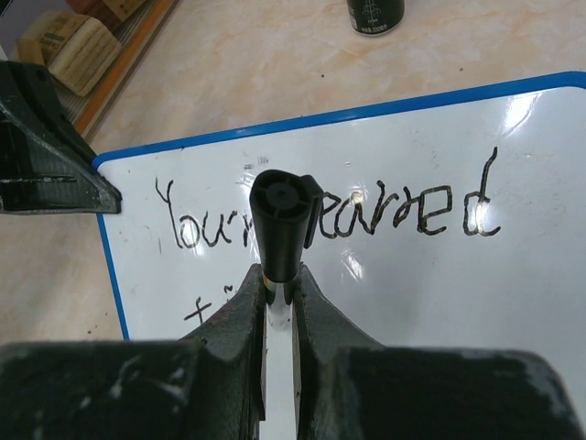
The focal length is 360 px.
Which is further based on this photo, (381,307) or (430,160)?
(381,307)

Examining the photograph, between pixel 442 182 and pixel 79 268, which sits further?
pixel 79 268

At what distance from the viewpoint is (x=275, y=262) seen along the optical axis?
0.095 meters

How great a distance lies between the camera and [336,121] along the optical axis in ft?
0.594

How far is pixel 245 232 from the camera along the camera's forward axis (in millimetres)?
215

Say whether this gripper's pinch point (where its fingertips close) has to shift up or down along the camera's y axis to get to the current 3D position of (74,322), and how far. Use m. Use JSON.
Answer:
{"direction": "down", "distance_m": 0.087}

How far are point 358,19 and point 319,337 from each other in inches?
15.03

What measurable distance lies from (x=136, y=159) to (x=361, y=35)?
0.957ft

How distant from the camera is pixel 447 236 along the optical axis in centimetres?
17.1

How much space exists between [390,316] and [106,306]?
0.312 m

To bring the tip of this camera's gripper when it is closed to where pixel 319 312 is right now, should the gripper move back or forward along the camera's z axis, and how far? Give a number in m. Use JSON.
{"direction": "back", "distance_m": 0.050}

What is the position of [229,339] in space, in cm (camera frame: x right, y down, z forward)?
(-1.4, 2.5, 7.8)

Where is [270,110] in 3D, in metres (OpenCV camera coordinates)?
(-0.025, -0.126, 0.401)

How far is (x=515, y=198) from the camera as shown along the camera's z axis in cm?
15.7

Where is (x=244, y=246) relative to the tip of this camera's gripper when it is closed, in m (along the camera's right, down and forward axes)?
(-0.025, -0.006, 0.068)

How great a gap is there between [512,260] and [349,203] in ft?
0.262

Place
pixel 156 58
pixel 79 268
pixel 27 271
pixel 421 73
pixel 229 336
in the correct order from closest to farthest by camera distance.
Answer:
pixel 229 336
pixel 421 73
pixel 79 268
pixel 27 271
pixel 156 58

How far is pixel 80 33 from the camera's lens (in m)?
0.490

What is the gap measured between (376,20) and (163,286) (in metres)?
0.328

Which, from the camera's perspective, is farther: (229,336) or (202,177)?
(202,177)

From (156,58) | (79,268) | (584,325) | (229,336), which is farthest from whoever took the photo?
(156,58)

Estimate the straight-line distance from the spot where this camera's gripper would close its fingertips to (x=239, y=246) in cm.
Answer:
7.6

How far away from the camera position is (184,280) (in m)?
0.242

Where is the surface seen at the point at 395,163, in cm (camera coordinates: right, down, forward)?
(5.0, -2.9, 17.4)

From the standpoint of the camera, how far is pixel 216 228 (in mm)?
223

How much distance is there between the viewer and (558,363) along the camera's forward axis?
0.539ft

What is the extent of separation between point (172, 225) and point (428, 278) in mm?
160
